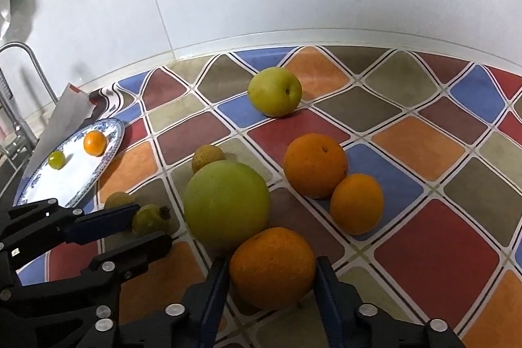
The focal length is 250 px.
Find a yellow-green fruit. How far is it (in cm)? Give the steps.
Location: (206, 154)
Opposite edges: (191, 162), (220, 149)
Size in the image = sqrt((220 - 191)**2 + (162 - 149)**2) = 32 px
Real size ~ 2.4 cm
Distance = focal length * real size / size in the image = 250 * 2.4 / 32 = 18.8 cm
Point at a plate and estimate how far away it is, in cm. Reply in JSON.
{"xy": [67, 183], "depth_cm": 22.7}
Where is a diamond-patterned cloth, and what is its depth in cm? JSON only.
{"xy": [480, 239], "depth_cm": 11.6}
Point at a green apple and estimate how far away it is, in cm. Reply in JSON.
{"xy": [275, 91], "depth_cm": 20.1}
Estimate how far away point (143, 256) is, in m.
0.12
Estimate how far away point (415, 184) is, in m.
0.15
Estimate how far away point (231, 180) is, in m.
0.12
